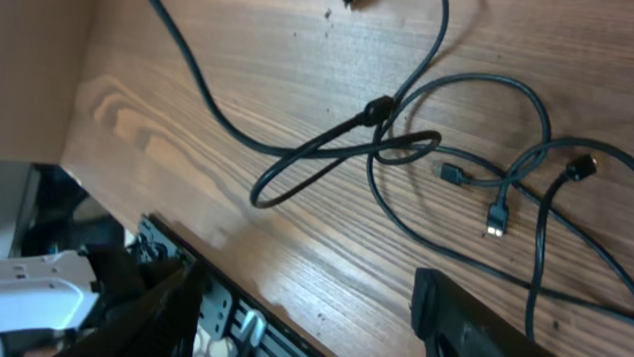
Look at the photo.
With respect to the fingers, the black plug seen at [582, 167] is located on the right.
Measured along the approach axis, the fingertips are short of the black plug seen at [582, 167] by 6.5 inches.
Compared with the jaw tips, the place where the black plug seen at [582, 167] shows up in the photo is higher.
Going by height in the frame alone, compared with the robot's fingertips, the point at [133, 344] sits lower.
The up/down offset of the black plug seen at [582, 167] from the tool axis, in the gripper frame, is 2.0 inches down.
